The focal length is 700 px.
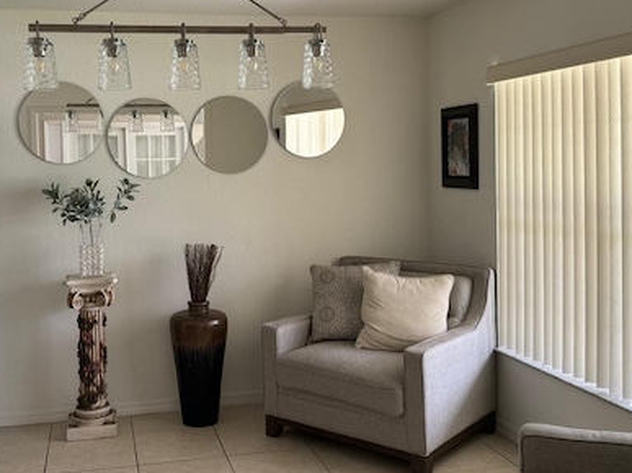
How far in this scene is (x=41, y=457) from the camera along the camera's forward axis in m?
3.61

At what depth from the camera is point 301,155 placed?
4.44 m

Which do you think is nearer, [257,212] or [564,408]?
[564,408]

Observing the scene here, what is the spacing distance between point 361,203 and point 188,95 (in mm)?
1311

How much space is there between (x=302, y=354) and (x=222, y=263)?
898 mm

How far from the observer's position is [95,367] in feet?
12.7

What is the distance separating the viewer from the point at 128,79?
2.36 metres

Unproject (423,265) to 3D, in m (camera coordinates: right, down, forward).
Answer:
(0.62, 0.16, 4.24)

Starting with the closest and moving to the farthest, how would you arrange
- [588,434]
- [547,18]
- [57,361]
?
[588,434] < [547,18] < [57,361]

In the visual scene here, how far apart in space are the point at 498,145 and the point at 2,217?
2844 millimetres

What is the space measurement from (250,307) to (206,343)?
0.51 m

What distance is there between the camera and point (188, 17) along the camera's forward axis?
4.10 m

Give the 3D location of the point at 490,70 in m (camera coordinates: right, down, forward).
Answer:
(0.93, -0.89, 3.82)

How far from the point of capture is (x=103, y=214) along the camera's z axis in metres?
4.05

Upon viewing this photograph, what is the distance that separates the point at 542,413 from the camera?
3.70 meters

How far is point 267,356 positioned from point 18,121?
196cm

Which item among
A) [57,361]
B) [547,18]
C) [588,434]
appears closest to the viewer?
[588,434]

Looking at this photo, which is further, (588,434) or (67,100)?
(67,100)

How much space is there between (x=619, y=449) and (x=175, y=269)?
271 cm

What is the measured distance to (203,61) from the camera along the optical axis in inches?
164

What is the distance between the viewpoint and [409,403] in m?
3.42

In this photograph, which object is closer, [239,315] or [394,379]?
[394,379]

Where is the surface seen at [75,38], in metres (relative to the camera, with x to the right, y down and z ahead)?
(-1.42, -1.17, 3.95)
